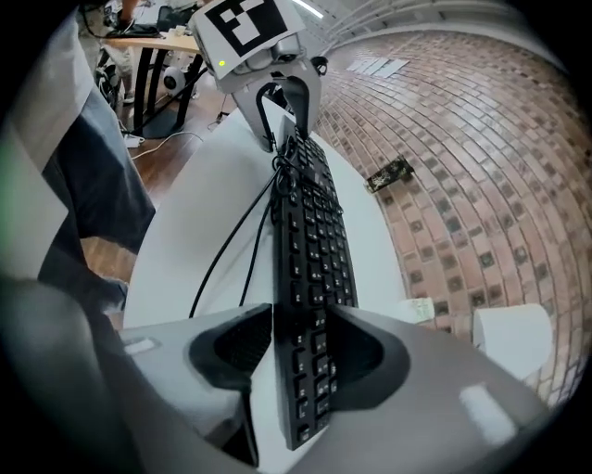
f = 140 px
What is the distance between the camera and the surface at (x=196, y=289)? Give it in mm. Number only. 84
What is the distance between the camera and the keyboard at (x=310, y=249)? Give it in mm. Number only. 128
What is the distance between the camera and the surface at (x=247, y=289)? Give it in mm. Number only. 107
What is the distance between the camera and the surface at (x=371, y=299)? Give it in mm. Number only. 225
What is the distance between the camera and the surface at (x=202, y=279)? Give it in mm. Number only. 89
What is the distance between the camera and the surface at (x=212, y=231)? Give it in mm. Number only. 107
